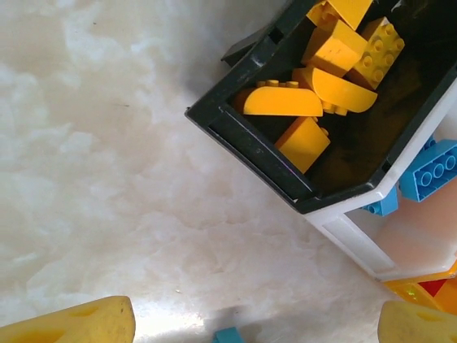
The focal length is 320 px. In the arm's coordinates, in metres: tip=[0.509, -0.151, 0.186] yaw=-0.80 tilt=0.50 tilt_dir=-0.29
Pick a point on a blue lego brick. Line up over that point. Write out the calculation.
Blue lego brick: at (437, 164)
Spot straight below the gripper: (162, 199)
Gap right in the picture ~ 0.232 m
Gap up in the picture ~ 0.021 m
Picture right, in the arm's axes = (cos(yaw), sin(yaw)) = (cos(-0.80), sin(-0.80)) = (0.697, -0.717)
Picture up, in the arm's axes = (-sin(yaw), cos(yaw)) = (0.717, 0.697)
Move = gap right * picture right + gap up * picture up = 0.232 * (0.697, -0.717) + 0.021 * (0.717, 0.697) = (0.177, -0.152) m
Target = tip + move = (0.509, -0.151) + (0.177, -0.152) = (0.686, -0.303) m
Distance to move = sqrt(0.177**2 + (-0.152)**2) = 0.233 m
Already lined up (within 0.02 m)? 0.233 >= 0.02, so no
